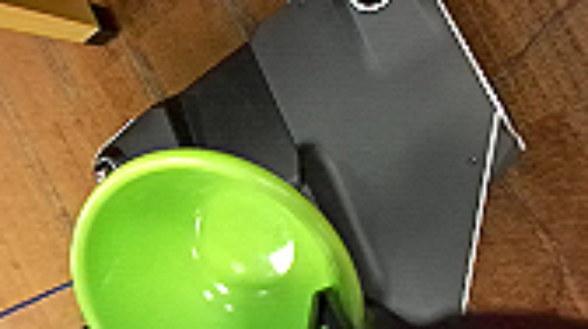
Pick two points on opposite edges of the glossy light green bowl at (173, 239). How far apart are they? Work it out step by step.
True size ≈ 11.4 cm
Edge pixels: (75, 239), (337, 239)
Apparent size = 337 - 75 = 262 px
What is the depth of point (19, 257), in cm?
125.9
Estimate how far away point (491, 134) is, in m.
0.34
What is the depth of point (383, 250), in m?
0.39
